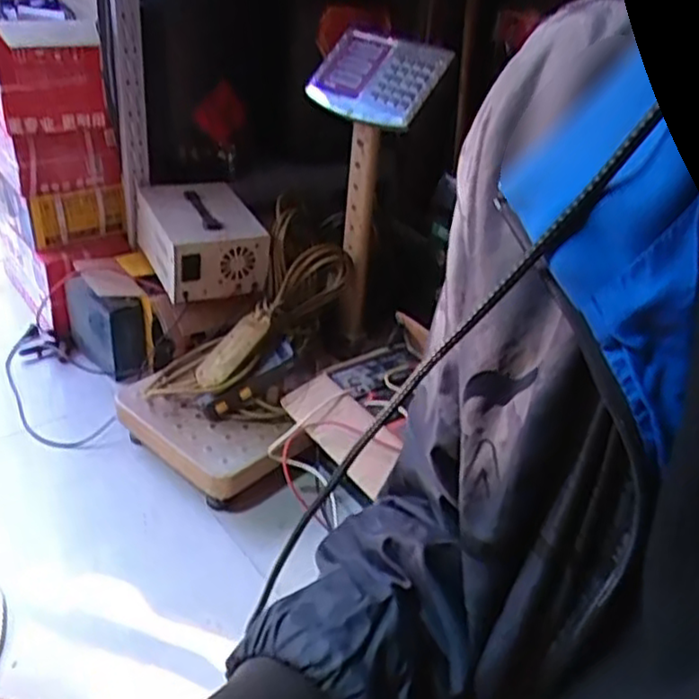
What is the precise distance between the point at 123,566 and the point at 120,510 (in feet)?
0.376

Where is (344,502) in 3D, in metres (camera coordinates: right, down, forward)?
(-0.009, 0.274, 1.279)

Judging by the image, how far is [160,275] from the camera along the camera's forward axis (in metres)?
1.472

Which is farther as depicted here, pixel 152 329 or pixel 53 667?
pixel 152 329

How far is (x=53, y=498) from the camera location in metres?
1.234

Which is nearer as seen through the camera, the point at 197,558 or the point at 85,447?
the point at 197,558

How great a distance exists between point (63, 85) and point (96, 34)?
0.589 feet

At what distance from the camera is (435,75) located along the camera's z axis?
3.772 ft

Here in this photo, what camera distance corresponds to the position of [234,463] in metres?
1.171

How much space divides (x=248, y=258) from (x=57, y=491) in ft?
1.807

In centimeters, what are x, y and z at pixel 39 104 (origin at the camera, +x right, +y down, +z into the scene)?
(-58.3, -45.9, 134.2)

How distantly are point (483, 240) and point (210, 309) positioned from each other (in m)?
1.187

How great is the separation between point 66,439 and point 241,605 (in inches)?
20.16

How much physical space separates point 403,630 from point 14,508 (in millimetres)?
1090

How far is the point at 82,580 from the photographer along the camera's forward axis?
1.085m

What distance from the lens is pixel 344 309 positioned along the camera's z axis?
143.7 cm

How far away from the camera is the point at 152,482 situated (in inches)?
49.28

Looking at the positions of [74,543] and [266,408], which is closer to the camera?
[74,543]

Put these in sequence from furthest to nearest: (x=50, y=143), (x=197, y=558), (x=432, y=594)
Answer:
(x=50, y=143), (x=197, y=558), (x=432, y=594)

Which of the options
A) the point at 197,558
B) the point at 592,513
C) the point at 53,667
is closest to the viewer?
the point at 592,513

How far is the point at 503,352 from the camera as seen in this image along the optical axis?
0.953ft

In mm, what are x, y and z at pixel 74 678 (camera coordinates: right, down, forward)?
(-355, 425, 922)

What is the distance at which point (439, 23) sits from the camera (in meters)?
1.503
